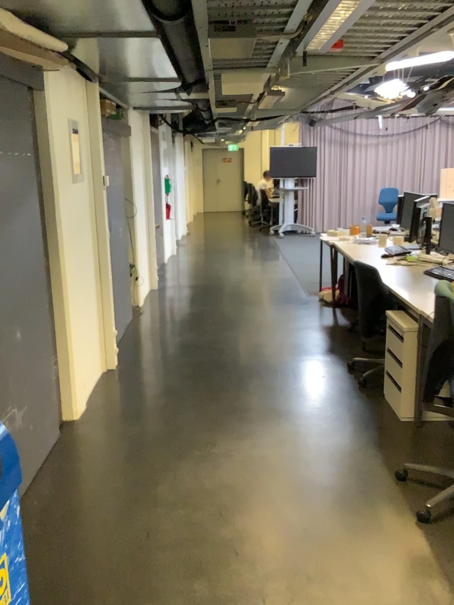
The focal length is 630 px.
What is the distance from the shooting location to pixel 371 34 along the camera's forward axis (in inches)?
115

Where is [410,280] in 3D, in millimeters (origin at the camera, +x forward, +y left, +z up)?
(4486, -1289, 156)

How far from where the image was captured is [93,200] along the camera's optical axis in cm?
469

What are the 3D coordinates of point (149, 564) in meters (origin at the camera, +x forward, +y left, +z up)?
(2.56, 0.32, -1.07)

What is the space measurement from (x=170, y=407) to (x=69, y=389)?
2.20ft

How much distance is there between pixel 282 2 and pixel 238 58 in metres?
0.83

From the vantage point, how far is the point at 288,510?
295 cm

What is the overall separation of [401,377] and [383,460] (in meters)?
0.62

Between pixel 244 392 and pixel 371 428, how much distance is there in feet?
3.21

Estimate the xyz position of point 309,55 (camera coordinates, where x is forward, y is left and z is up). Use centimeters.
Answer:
(313, -40, 121)

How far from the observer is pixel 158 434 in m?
3.81

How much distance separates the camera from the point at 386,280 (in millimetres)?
4350

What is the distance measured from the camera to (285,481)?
3.22m

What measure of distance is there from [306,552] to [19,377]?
154 centimetres

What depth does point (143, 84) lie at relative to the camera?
499cm

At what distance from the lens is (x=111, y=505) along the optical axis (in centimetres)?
302

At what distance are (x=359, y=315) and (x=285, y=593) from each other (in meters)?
2.90

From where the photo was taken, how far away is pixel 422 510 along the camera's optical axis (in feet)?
9.60
